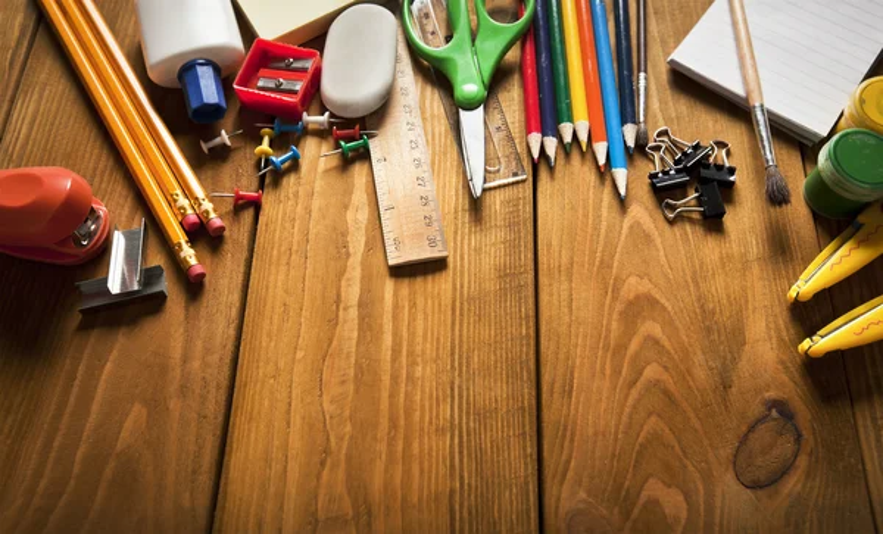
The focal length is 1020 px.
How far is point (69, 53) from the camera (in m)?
0.535
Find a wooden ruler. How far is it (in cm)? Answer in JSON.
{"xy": [403, 171], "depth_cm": 50.7}
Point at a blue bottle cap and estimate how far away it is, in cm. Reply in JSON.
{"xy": [202, 90], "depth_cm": 50.9}
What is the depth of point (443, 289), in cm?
48.3
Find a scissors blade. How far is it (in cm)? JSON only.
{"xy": [473, 147], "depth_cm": 50.3}
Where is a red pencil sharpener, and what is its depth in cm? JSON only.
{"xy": [278, 78], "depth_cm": 52.4}
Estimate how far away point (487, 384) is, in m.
0.463
